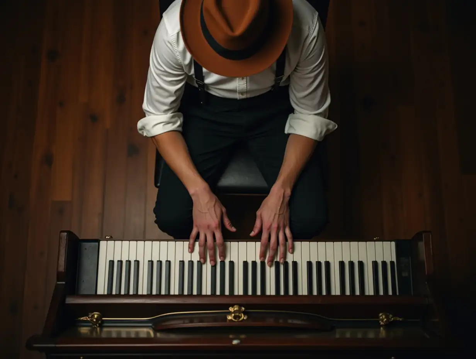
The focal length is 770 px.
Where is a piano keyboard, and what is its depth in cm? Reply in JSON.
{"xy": [254, 273], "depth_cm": 194.4}
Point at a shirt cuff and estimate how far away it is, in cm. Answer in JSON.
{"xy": [309, 125], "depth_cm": 219.6}
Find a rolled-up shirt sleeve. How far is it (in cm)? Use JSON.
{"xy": [311, 88], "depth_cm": 216.8}
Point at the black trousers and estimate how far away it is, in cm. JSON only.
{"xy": [216, 152], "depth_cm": 228.9}
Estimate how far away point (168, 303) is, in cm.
186.4
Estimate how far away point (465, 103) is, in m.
2.955
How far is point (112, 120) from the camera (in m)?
2.880
